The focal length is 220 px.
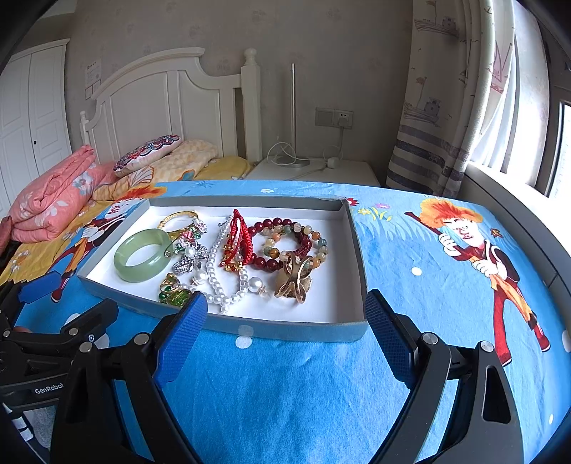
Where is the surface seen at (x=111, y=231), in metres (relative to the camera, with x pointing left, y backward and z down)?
(0.289, -0.275, -0.007)

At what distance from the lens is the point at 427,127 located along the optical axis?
0.563 m

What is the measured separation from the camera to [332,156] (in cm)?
101.2

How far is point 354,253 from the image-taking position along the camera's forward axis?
19.9 centimetres

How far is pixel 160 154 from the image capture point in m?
0.817

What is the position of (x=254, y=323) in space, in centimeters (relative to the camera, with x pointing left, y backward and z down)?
(2.2, -13.9, 5.9)

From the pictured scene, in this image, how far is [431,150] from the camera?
58.7 centimetres

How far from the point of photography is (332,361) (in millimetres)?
138

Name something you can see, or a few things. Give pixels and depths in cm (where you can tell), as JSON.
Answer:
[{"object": "shallow grey tray", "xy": [351, 250], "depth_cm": 21.1}, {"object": "pearl necklace", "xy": [212, 269]}, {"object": "rose-gold ring", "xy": [294, 278]}, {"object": "green jade bangle", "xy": [142, 255]}, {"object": "curtain", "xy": [439, 106], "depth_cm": 50.2}, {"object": "silver brooch", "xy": [191, 255], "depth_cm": 21.4}]

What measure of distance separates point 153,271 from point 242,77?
97.5cm

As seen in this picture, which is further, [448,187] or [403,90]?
[403,90]

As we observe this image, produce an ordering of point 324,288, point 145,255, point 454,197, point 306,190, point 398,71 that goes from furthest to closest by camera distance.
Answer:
point 398,71, point 454,197, point 306,190, point 145,255, point 324,288

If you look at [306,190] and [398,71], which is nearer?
[306,190]

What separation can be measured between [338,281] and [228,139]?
3.398 ft

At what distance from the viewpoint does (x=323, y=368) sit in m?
0.134

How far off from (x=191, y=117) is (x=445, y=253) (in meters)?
1.209

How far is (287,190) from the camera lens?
14.18 inches

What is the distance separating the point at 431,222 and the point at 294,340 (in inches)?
10.72
